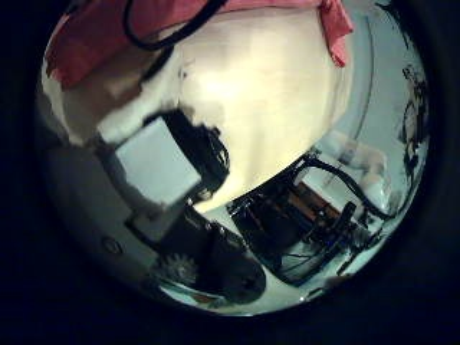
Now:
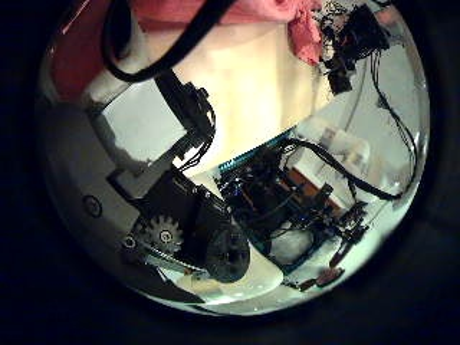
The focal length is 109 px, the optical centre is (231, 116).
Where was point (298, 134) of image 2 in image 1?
[314, 149]
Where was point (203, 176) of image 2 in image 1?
[211, 211]
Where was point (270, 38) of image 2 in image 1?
[303, 35]
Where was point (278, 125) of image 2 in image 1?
[302, 145]
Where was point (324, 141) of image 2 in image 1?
[344, 157]
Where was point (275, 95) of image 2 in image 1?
[305, 109]
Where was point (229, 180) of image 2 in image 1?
[240, 204]
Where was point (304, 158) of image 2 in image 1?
[311, 172]
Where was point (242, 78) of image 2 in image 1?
[275, 84]
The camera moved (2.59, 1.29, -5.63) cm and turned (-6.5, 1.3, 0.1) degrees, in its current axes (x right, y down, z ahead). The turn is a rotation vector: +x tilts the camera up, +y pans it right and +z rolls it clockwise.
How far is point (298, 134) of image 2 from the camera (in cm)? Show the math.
Same point in image 1: (314, 149)
Lens distortion: too large to triangulate
Depth by eye ≈ 41.7 cm
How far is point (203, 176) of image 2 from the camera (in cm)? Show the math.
Same point in image 1: (211, 211)
Lens distortion: too large to triangulate
Depth by eye ≈ 22.2 cm
